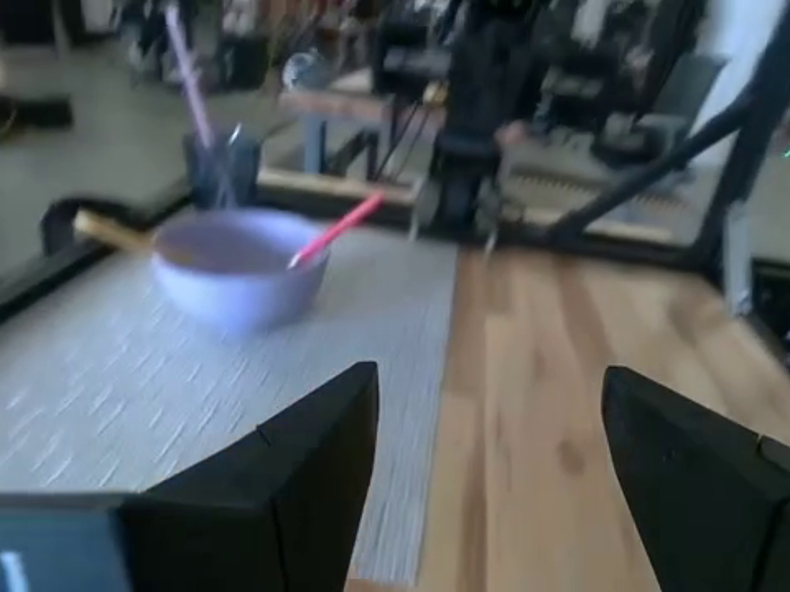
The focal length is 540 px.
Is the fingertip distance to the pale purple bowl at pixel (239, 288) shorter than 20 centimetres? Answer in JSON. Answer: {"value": false}
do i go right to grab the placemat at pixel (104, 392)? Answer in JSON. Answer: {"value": false}
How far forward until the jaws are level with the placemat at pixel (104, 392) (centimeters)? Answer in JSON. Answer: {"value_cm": 24.5}
